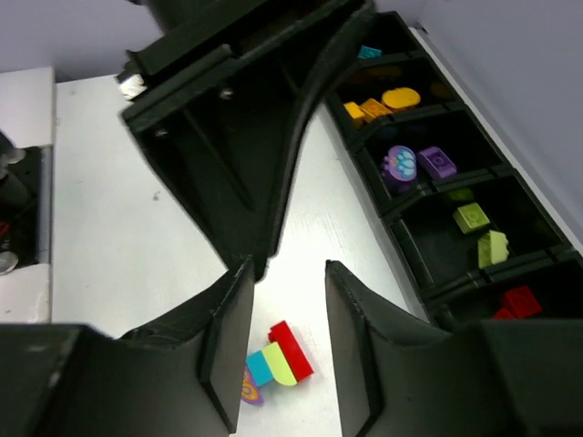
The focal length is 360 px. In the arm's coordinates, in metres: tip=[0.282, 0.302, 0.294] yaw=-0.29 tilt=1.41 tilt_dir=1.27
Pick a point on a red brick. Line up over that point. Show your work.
Red brick: pixel (517, 300)
Spot straight below the gripper: (273, 369)
Error right in the image ≈ 0.290 m
Error up in the image ≈ 0.079 m
Image right, in the arm's axes = (cos(yaw), sin(yaw)) = (cos(-0.29), sin(-0.29)) = (0.958, -0.286)
Image up, in the arm's axes = (-sin(yaw), cos(yaw)) = (0.286, 0.958)
Move = error right * image right + error up * image up = 0.290 * (0.958, -0.286) + 0.079 * (0.286, 0.958) = (0.300, -0.007) m
Goal = tip + move = (0.282, 0.302) + (0.300, -0.007) = (0.582, 0.295) m
Distance to move = sqrt(0.300^2 + (-0.007)^2) = 0.300 m
Lined up before the move (within 0.02 m)? 0.300 >= 0.02, so no
